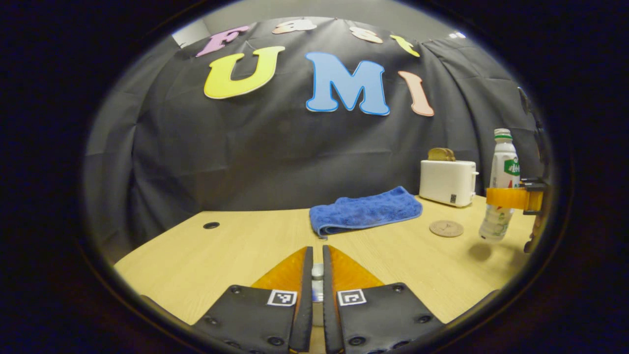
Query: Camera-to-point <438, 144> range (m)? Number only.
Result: 0.589
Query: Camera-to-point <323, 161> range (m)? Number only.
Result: 0.540
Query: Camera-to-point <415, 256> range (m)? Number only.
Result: 0.228
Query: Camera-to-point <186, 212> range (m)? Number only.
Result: 0.517
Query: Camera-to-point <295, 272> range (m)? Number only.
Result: 0.092
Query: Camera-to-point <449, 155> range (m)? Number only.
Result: 0.417
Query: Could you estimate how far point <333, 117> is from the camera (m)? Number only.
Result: 0.513
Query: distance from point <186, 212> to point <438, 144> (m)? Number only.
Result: 1.241
